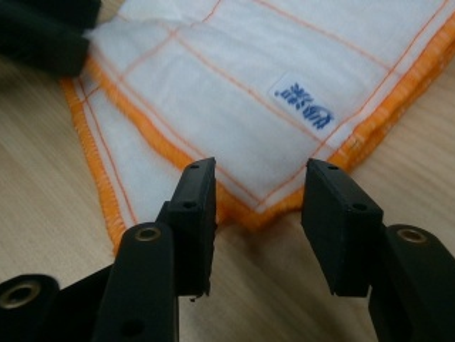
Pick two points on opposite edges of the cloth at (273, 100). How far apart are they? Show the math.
Actual size: about 16.9 cm
Opposite edges: (79, 134), (440, 72)
Size in pixels = sqrt((440 - 79)^2 + (134 - 72)^2) = 366 px
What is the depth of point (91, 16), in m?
0.156
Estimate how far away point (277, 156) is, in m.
0.105
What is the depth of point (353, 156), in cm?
11.8
